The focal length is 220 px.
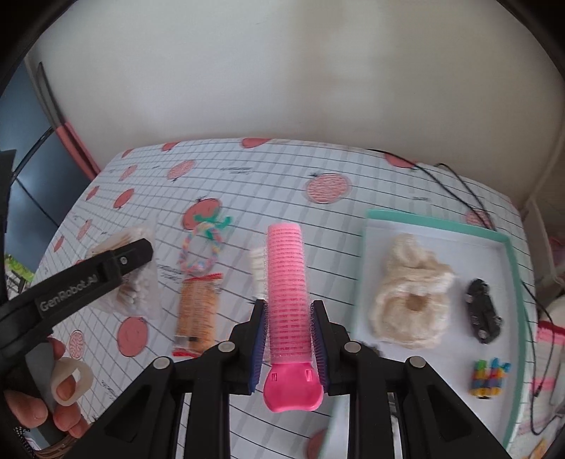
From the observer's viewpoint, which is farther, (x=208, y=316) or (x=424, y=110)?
(x=424, y=110)

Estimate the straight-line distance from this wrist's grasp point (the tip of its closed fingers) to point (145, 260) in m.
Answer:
0.11

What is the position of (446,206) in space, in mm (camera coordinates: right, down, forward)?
(243, -64, 261)

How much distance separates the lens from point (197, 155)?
1.438ft

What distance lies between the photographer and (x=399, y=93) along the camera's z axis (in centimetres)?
27.9

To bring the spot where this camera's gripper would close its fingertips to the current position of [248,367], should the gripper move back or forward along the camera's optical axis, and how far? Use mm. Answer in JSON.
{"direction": "back", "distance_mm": 60}

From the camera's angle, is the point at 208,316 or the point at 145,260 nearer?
the point at 145,260

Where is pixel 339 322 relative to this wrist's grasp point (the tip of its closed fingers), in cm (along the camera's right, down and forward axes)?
(5.3, 3.9, 7.9)

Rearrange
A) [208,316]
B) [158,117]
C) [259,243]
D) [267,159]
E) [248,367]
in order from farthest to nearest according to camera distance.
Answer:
[158,117] > [267,159] > [259,243] > [208,316] > [248,367]

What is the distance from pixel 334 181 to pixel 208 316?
257mm

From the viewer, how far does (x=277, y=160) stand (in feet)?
1.20

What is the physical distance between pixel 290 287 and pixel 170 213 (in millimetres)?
320

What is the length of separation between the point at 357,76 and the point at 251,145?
25.7 centimetres

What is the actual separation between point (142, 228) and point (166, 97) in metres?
0.58

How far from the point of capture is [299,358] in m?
0.10

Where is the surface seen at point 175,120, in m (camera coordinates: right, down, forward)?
(-0.343, -0.398, 0.519)

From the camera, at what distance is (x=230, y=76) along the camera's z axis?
1.198 feet

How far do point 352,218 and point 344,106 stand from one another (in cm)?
25.8

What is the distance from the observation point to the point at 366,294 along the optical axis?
215mm

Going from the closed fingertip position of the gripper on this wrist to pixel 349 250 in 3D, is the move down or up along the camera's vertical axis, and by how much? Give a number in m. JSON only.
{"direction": "up", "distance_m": 0.035}

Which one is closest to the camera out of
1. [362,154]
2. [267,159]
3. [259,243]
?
[259,243]

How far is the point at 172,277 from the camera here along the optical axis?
0.883 feet

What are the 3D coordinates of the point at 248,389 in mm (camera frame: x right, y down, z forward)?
(-13, 49, 63)

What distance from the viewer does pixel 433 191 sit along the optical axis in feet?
0.92

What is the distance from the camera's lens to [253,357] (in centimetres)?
7.4

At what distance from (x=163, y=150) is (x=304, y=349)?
632 millimetres
